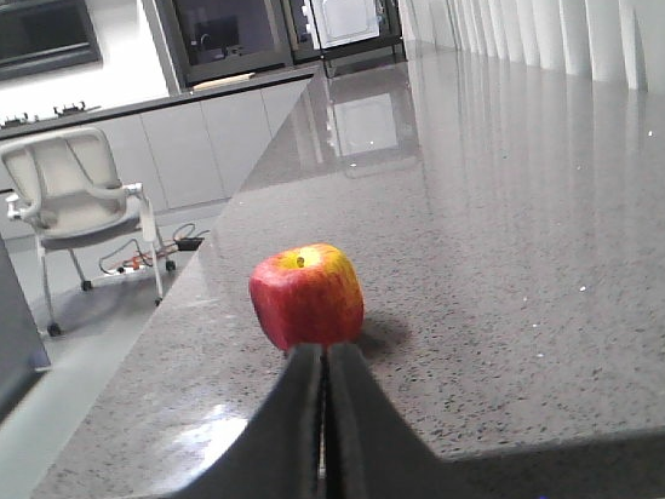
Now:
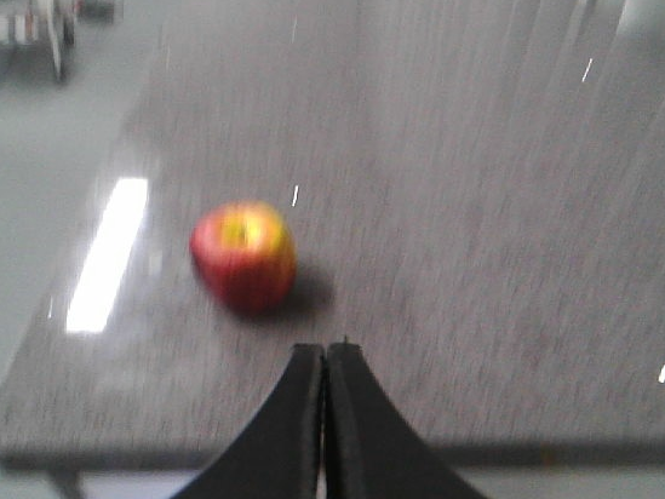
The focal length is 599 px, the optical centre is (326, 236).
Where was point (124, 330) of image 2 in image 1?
[186, 392]
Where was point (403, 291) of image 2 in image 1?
[494, 312]
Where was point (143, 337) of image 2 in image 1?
[206, 394]
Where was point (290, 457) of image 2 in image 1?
on the gripper
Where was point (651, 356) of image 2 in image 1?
out of view
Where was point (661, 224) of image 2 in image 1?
out of view
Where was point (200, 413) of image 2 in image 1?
hidden
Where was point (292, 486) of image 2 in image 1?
on the gripper
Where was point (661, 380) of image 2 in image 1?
out of view
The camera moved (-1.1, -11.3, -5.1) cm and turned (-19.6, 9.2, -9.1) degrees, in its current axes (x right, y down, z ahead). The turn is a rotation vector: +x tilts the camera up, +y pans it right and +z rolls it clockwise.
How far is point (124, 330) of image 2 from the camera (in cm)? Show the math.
Match in image 1: (186, 392)
Lens distortion: small
Without the rotation = (186, 392) rotated by (19.6, -9.2, 9.1) degrees = (76, 154)
Disparity in y = 154 − 330 = -176 px
Pixels from centre = 154 − 236 = -82 px
Depth = (focal length × move down − pixels from centre × move ahead) / disparity = (599 × (-11.3) − (-82) × (-5.1)) / (-176) = (-6768.7 − 418.2) / (-176) = -7186.9 / (-176) = 40.8 cm
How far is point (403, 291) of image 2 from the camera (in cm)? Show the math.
Match in image 1: (494, 312)
Lens distortion: small
Without the rotation = (494, 312) rotated by (19.6, -9.2, 9.1) degrees = (397, 124)
Disparity in y = 124 − 291 = -167 px
Pixels from centre = 124 − 236 = -112 px
Depth = (focal length × move down − pixels from centre × move ahead) / disparity = (599 × (-11.3) − (-112) × (-5.1)) / (-167) = (-6768.7 − 571.2) / (-167) = -7339.9 / (-167) = 44.0 cm
